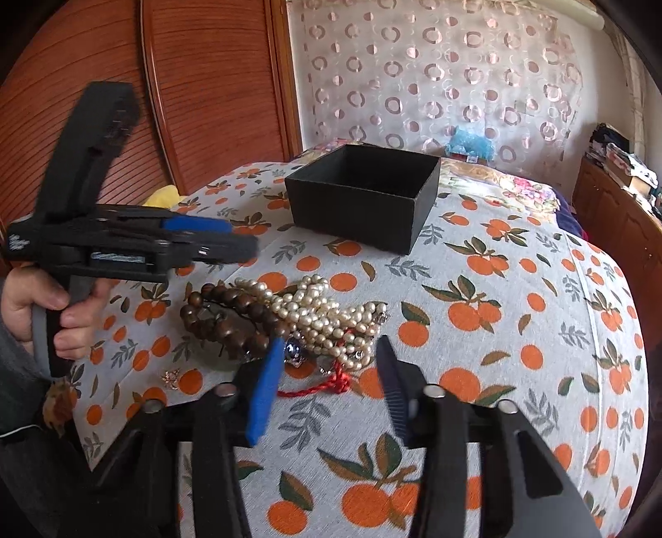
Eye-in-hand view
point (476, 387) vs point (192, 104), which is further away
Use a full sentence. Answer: Checking point (476, 387) against point (192, 104), the farther from the camera turns out to be point (192, 104).
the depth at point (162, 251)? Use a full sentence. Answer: The depth of point (162, 251) is 3.9 inches.
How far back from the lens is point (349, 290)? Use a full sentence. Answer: The distance between the lens and point (349, 290) is 7.8 inches.
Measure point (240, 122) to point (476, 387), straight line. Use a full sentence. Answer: The vector from point (240, 122) to point (476, 387) has a length of 49.5 inches.
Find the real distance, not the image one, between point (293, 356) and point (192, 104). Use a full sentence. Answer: The real-world distance between point (293, 356) and point (192, 104) is approximately 41.4 inches.
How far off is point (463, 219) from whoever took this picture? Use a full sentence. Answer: Looking through the camera, point (463, 219) is about 10.1 inches away.
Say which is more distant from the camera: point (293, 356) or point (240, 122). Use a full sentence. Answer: In this photo, of point (293, 356) and point (240, 122), the more distant one is point (240, 122).
